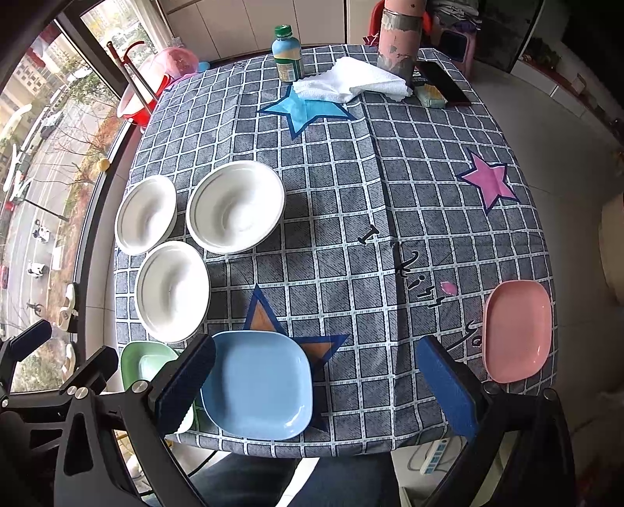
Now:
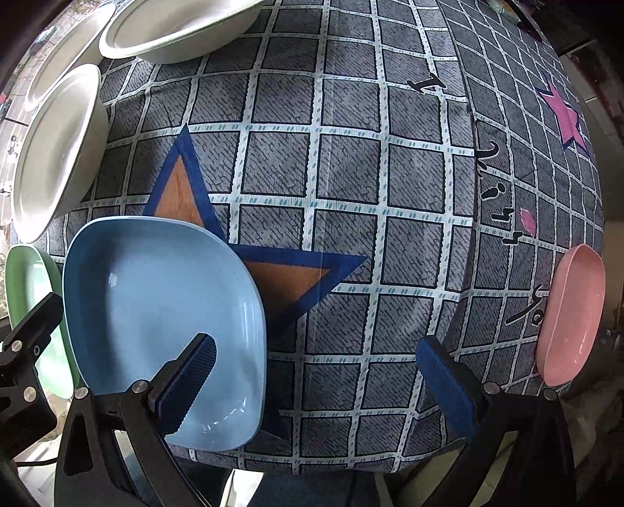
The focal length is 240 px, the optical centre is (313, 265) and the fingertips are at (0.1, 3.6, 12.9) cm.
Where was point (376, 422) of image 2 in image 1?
[374, 416]
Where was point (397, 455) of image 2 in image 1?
[392, 437]
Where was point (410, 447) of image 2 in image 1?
[397, 429]
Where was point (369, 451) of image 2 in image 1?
[374, 434]
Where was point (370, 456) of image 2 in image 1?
[375, 437]
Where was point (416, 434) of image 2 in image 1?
[398, 420]
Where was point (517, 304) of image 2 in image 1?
[452, 338]
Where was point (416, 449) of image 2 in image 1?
[401, 430]
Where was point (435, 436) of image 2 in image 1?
[413, 423]
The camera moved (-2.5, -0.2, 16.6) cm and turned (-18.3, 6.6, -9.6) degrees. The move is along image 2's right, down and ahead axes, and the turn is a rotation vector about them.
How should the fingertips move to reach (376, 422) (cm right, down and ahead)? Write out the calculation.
In image 1: (374, 416)
Lens distortion: too large to triangulate
Depth by eye ~ 13.2 cm
Right of the camera ~ 4.2 cm
Down from the camera ~ 10.5 cm
From the fingertips = (right, down, depth) - fingertips = (4.2, 10.5, 13.2) - (0.1, 3.6, 12.9) = (4.1, 6.9, 0.3) cm
Between the fingers? no
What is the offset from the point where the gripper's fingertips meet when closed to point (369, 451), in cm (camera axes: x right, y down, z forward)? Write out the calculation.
In image 1: (374, 434)
Lens distortion: too large to triangulate
Depth by eye ~ 13.4 cm
Right of the camera ~ 4.1 cm
Down from the camera ~ 13.7 cm
From the fingertips = (right, down, depth) - fingertips = (4.1, 13.7, 13.4) - (0.1, 3.6, 12.9) = (4.0, 10.1, 0.5) cm
Between the fingers? no
